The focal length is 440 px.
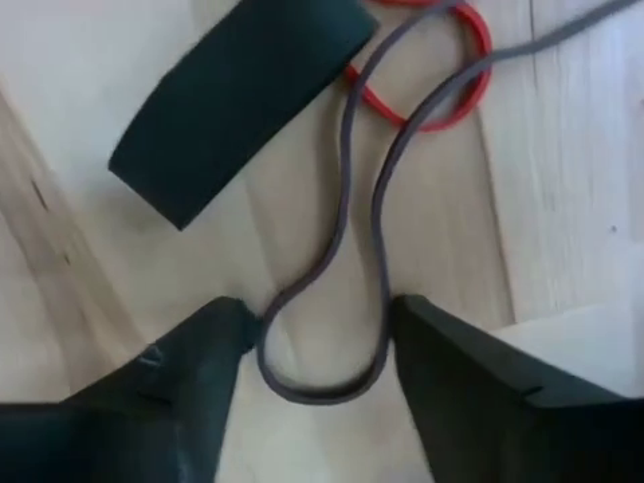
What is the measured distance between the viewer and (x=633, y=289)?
0.340ft

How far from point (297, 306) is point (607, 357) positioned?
0.244 feet

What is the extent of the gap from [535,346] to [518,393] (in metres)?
0.046

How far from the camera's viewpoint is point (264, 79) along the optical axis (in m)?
0.062

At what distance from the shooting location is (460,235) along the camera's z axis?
9.4 centimetres

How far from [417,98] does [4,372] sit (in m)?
0.104

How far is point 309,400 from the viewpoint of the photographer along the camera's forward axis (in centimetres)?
10.0

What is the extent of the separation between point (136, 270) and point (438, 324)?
6.2 centimetres

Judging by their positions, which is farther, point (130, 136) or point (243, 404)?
point (243, 404)

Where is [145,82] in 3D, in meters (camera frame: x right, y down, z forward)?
(-0.032, -0.029, 0.077)

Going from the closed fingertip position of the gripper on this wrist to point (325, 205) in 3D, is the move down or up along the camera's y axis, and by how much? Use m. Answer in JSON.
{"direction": "up", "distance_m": 0.025}

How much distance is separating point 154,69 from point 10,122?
0.095 ft

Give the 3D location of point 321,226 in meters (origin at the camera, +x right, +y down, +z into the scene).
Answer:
(0.000, -0.003, 0.090)

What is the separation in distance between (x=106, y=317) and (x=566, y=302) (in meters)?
0.101

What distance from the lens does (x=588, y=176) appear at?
0.309 ft

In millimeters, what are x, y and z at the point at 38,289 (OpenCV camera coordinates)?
(-59, 10, 85)

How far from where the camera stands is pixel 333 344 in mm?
98

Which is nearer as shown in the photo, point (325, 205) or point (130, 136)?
point (130, 136)

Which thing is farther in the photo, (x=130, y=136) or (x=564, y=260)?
(x=564, y=260)

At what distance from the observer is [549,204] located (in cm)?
9.5

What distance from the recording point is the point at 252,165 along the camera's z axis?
0.084 meters

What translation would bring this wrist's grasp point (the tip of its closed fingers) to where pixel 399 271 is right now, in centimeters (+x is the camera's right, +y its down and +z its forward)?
(1.6, -1.1, -1.5)

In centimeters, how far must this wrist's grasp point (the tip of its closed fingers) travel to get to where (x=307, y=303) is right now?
1.7

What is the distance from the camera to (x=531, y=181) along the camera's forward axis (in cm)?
9.3

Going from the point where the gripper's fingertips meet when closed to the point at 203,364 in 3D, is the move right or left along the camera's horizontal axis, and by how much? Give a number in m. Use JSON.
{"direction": "left", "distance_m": 0.019}
